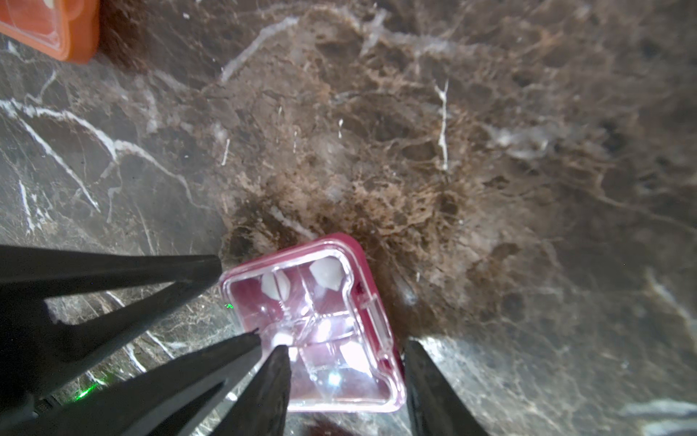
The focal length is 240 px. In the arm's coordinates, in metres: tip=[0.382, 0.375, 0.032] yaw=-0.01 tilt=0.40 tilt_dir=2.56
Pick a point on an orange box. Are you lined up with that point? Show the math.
Orange box: at (61, 20)
Spot straight below the gripper: (353, 346)
Error right in the image ≈ -0.129 m
Error up in the image ≈ 0.122 m
Image right, in the arm's axes = (cos(yaw), sin(yaw)) = (cos(-0.01), sin(-0.01)) = (1.000, -0.010)
Image up, in the arm's axes = (-sin(yaw), cos(yaw)) = (0.010, 1.000)
Move = error right × image right + error up × image up = -0.129 × (1.000, -0.010) + 0.122 × (0.010, 1.000) = (-0.128, 0.123) m
Goal = tip + move = (0.382, 0.375) + (-0.128, 0.123) = (0.254, 0.498) m
Distance to move = √((-0.128)² + 0.123²) = 0.178 m
Lined up (within 0.02 m)? 0.178 ≥ 0.02, so no
